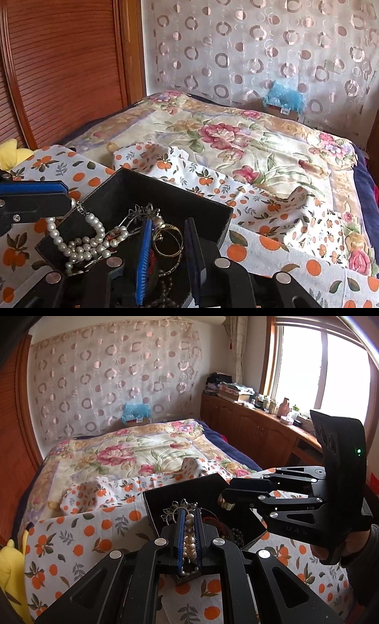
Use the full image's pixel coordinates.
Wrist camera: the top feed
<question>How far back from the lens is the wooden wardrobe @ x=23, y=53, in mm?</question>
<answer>551</answer>
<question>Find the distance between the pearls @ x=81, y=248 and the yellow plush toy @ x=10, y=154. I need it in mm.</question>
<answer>580</answer>
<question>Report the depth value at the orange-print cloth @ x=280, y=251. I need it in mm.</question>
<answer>183</answer>
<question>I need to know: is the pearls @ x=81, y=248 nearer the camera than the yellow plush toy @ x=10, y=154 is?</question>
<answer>Yes</answer>
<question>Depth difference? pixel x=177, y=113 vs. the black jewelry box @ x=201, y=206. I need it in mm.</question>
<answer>1028</answer>
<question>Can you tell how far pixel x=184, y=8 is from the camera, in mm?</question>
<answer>1612</answer>
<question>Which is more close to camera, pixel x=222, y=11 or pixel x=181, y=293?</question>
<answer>pixel x=181, y=293</answer>
